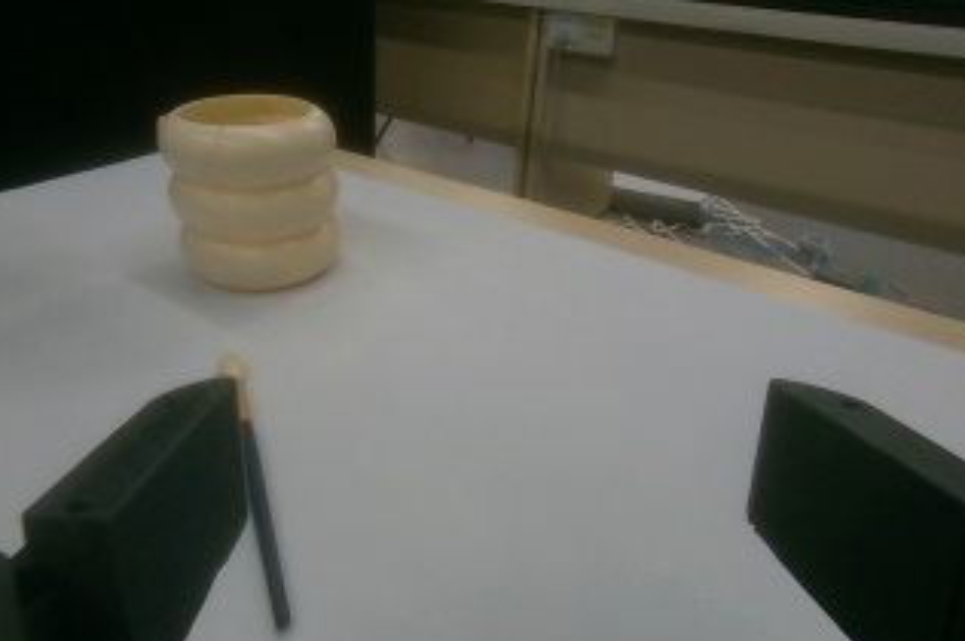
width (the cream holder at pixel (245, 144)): 9.9 centimetres
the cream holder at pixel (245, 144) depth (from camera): 35.5 centimetres
